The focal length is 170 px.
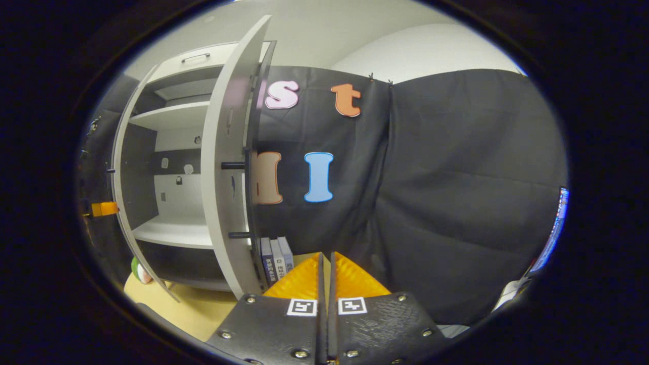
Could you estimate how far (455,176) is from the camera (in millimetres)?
615

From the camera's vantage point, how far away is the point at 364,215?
107.6cm

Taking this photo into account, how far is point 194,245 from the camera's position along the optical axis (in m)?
0.35

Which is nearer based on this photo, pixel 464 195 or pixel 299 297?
pixel 299 297

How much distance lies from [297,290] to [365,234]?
1140 mm

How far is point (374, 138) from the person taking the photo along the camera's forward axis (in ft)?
3.17

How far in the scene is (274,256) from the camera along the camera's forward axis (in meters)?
0.47

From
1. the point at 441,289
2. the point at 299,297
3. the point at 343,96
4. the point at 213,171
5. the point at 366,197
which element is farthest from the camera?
the point at 366,197

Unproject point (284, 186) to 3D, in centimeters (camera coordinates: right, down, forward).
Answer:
(-21.4, 2.1, 85.8)

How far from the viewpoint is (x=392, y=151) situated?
3.259 ft

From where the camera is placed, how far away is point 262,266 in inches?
17.49

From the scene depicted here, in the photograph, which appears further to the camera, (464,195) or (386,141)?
(386,141)

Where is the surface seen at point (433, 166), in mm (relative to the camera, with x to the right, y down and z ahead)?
(573, -102, 730)

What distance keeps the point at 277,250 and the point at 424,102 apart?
3.802ft

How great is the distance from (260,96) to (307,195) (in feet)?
2.14

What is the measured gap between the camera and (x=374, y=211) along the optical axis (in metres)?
1.09

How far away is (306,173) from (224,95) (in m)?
0.76
